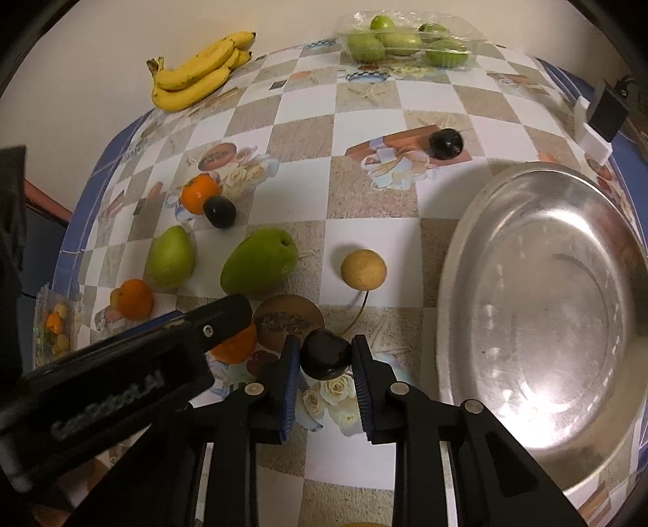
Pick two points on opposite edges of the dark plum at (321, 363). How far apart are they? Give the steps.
Actual span ≈ 2.6 cm
Endpoints: (313, 379), (336, 335)
Span in the image = √((336 − 313)² + (379 − 335)²) = 50 px
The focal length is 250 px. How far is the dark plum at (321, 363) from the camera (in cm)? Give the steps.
Depth = focal length × actual span / span in the image = 250 × 2.6 / 50 = 13.0 cm
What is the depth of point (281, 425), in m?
0.066
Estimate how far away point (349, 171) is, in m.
0.183
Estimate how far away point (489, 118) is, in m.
0.165
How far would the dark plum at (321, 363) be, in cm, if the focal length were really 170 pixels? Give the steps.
Depth = focal length × actual span / span in the image = 170 × 2.6 / 50 = 8.8 cm
